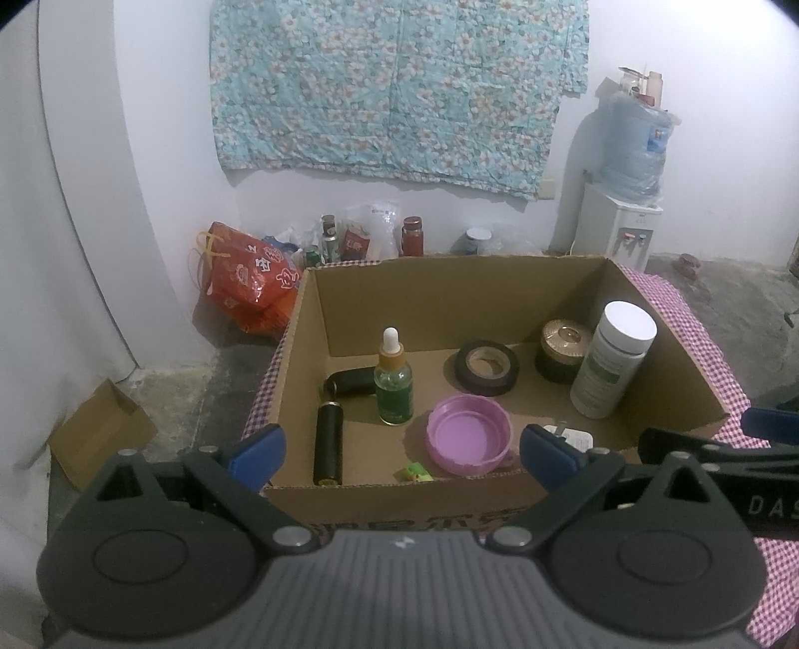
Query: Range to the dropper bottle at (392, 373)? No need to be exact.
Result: Approximately 33 cm.
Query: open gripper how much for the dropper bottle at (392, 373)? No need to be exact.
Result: Approximately 3 cm.
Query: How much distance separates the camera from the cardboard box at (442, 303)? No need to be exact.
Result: Approximately 40 cm.
